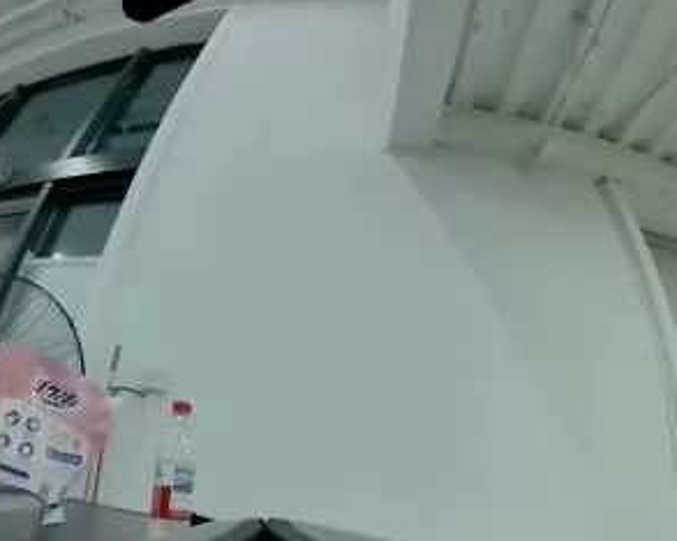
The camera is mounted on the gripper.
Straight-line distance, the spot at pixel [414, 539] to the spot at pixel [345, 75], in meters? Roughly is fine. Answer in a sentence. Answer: My estimate is 2.3m.
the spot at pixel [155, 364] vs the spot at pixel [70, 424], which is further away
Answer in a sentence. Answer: That's the spot at pixel [155, 364].
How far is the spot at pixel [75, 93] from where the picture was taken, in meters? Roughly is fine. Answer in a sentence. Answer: The spot at pixel [75, 93] sits about 2.9m away.
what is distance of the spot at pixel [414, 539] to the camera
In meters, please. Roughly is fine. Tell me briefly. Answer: 0.8m or so.
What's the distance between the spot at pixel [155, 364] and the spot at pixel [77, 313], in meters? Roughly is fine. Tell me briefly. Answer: 0.9m
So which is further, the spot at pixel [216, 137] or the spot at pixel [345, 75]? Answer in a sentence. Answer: The more distant is the spot at pixel [345, 75].
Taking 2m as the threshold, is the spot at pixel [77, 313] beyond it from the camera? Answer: Nope.
